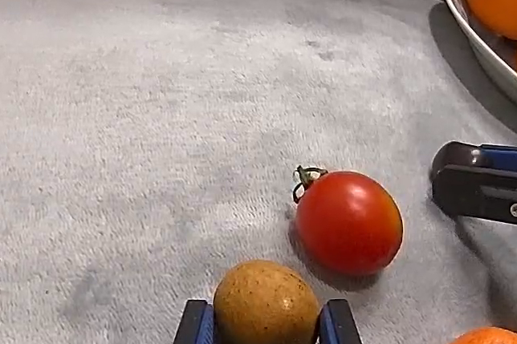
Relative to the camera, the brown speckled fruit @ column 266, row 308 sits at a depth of 11 cm.
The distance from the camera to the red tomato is 14 cm.
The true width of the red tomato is 3 cm.
